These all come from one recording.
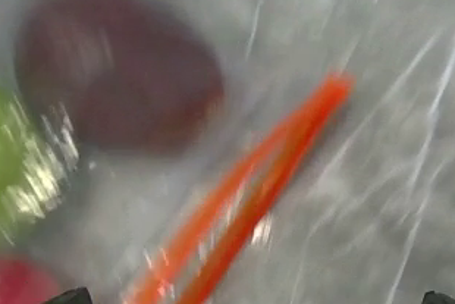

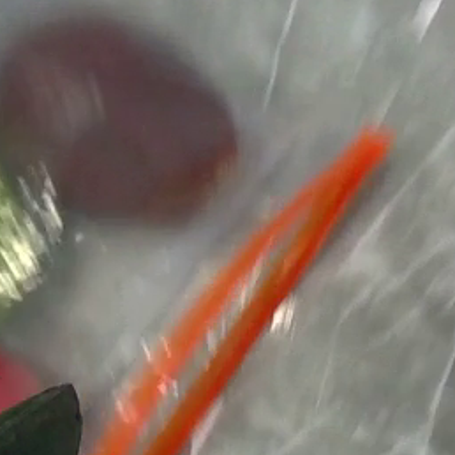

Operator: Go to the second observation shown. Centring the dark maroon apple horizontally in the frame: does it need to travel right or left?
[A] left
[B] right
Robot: B
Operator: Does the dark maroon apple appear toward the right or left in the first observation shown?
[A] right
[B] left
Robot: B
